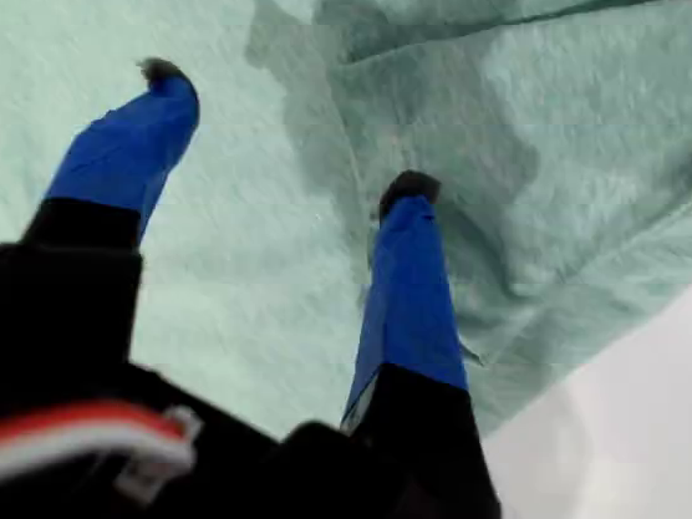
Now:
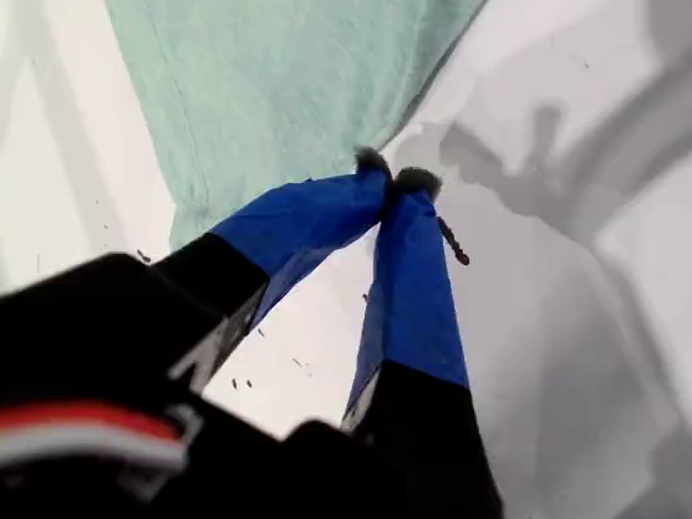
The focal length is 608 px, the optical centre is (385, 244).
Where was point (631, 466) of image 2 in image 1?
out of view
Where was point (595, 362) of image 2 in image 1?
out of view
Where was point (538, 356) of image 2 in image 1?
out of view
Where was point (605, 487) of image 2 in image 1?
out of view
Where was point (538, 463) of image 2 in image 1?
out of view
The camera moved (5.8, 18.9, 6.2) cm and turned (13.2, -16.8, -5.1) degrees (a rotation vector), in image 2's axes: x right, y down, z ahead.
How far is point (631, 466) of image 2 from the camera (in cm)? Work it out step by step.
Match in image 1: out of view, so can't triangulate
Depth by eye ≈ 16.4 cm
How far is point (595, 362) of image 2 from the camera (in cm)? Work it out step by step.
Match in image 1: out of view, so can't triangulate
Depth by eye ≈ 16.5 cm
